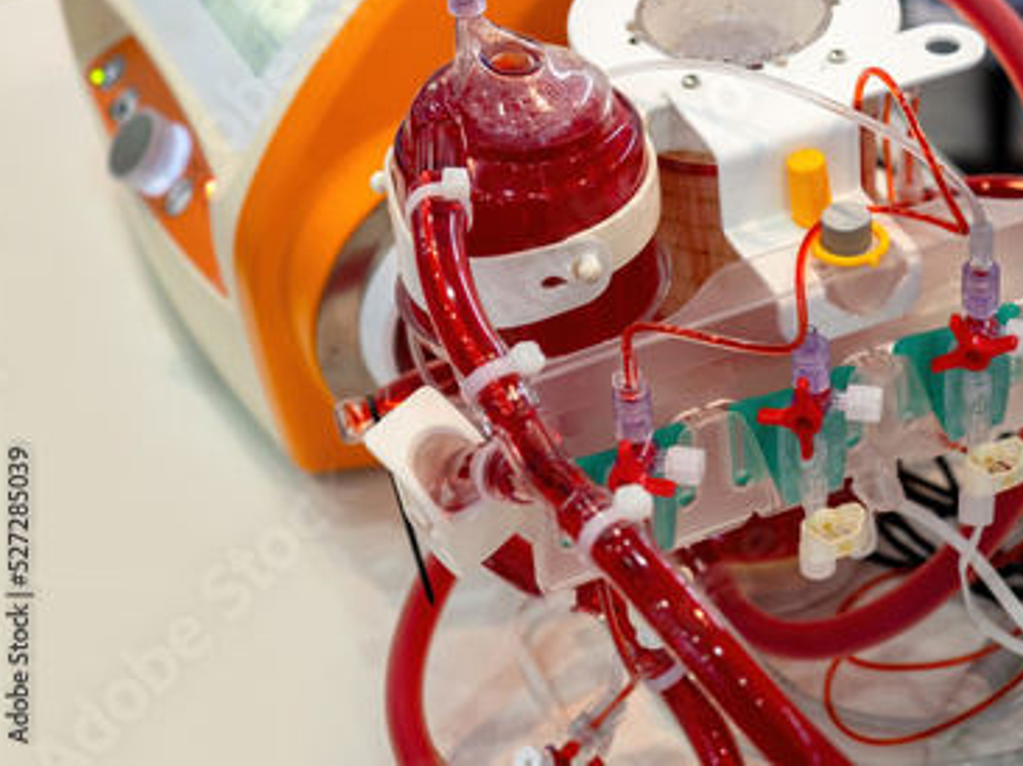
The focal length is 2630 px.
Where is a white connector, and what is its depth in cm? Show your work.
Location: (426, 473)
Edges: (401, 406), (482, 560)
Size in the image = sqrt((482 - 401)^2 + (560 - 406)^2) = 174 px
True size ≈ 5.9 cm
Distance from the camera = focal length * true size / size in the image = 2630 * 5.9 / 174 = 89.2 cm
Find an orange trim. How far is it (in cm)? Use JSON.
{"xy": [375, 104], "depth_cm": 105.7}
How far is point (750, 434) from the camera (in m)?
0.904
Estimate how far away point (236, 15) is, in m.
1.138
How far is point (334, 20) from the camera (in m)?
1.056
